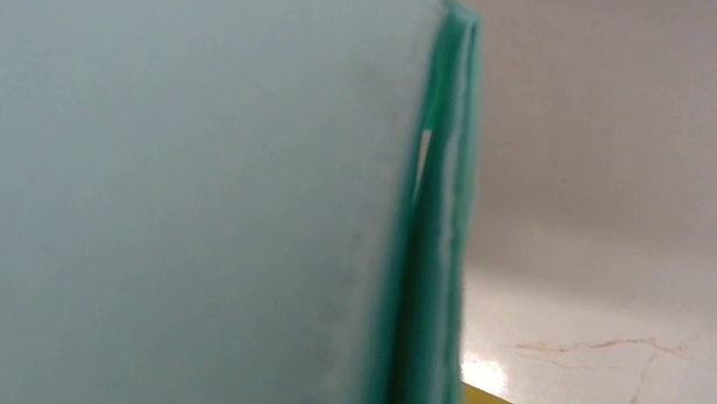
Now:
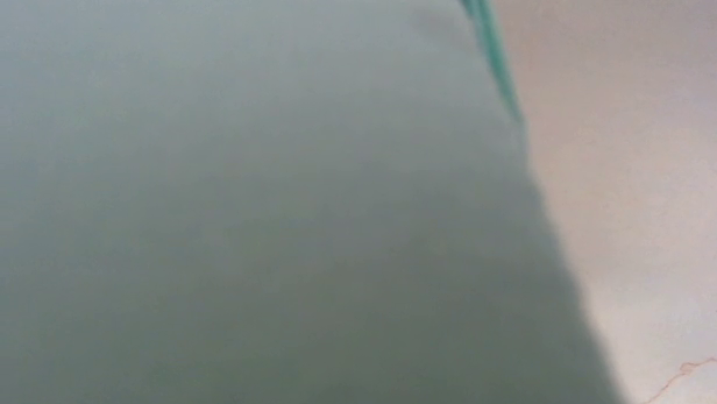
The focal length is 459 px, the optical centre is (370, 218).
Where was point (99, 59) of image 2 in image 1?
out of view
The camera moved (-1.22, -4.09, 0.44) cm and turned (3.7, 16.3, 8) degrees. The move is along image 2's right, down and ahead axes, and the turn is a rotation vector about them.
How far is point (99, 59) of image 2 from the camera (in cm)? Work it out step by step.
In image 1: out of view, so can't triangulate
Depth ~ 9.6 cm
